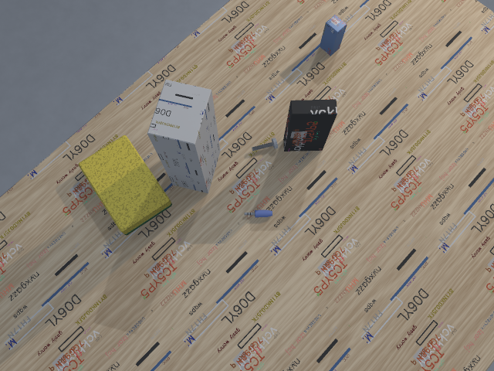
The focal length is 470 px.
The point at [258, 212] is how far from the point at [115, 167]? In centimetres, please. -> 19.5 centimeters
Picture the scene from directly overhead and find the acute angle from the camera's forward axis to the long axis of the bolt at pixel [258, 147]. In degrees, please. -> 74°
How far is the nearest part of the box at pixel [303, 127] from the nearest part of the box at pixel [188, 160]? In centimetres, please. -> 8.7 centimeters
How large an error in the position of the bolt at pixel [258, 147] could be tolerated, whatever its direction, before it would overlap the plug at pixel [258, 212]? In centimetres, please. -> 8.2 centimeters
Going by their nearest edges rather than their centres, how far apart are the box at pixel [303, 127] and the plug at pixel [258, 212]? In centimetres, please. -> 8.7 centimeters
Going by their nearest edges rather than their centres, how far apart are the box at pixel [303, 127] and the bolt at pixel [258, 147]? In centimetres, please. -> 0.9 centimeters
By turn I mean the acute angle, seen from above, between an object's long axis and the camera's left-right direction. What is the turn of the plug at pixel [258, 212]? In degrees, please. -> 1°
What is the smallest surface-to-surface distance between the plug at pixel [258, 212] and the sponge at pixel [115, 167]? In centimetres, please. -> 9.6 centimeters
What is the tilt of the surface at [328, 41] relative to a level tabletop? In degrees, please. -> 90°
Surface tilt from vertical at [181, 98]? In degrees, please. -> 90°
